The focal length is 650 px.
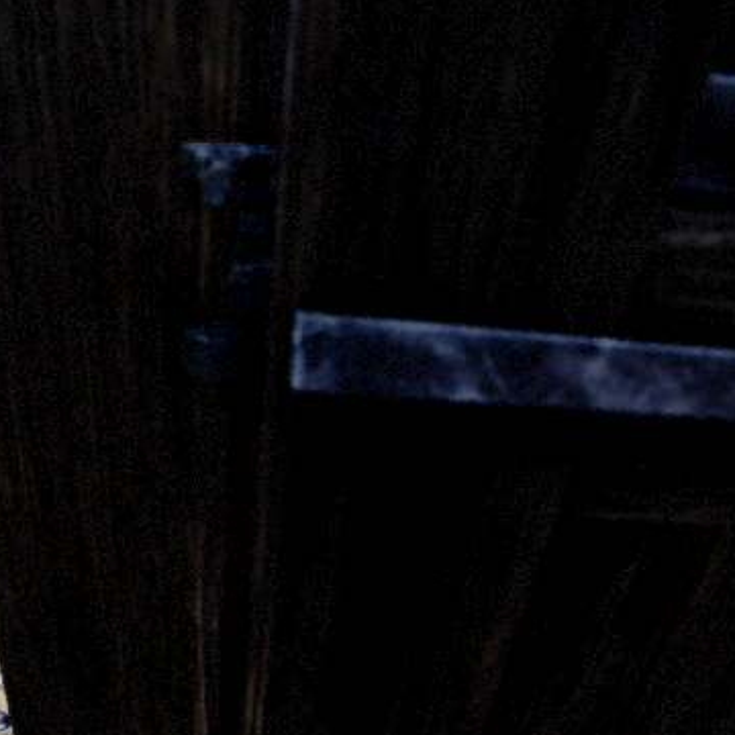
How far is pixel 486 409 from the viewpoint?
27 centimetres

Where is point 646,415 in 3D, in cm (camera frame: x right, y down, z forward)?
(12, 2, 28)

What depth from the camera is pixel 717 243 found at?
0.91ft

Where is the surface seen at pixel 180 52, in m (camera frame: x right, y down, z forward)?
(-0.10, -0.16, 0.36)

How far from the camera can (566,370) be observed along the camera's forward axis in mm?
274

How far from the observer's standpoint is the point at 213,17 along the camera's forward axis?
1.13ft

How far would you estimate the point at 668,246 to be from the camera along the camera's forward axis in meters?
0.27

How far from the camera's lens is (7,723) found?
1901 mm

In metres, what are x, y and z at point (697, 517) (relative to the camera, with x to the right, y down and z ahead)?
(0.17, 0.08, 0.33)

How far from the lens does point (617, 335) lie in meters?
0.28

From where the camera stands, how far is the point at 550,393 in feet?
0.90

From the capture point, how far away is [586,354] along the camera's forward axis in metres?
0.27
